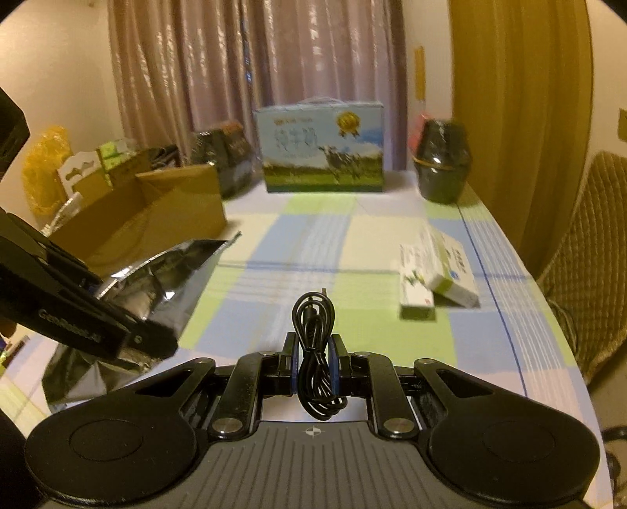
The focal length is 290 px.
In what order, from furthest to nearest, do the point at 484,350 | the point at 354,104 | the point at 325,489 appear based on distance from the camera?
the point at 354,104 → the point at 484,350 → the point at 325,489

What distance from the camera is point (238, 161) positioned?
65.1cm

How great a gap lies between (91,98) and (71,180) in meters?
0.782

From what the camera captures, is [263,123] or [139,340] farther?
[263,123]

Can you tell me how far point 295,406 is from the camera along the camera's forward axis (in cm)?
25.1

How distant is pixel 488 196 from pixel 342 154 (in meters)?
0.482

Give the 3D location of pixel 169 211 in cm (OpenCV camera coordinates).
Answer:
(-20.7, -8.7, 38.4)

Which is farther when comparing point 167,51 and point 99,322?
point 167,51

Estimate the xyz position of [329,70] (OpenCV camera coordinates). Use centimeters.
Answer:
(8.8, -104.3, 126.1)

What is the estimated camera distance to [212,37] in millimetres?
1182

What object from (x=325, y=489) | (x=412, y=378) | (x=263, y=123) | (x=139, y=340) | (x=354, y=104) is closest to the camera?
(x=325, y=489)

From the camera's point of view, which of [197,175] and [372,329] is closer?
[372,329]

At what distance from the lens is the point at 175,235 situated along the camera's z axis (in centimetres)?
40.5

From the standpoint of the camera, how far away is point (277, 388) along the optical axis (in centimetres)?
9.0

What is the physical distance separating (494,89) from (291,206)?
2.072 feet

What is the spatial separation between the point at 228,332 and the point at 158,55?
6.126 feet

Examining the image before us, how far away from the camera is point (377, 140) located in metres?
0.560

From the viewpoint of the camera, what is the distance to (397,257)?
43.4 cm

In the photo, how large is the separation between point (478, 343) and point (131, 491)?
33.9 cm

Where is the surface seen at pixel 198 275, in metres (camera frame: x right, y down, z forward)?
(-0.072, 0.003, 0.176)

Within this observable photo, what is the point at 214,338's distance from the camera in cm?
33.0

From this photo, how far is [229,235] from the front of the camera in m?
0.532

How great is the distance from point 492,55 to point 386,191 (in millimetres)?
505
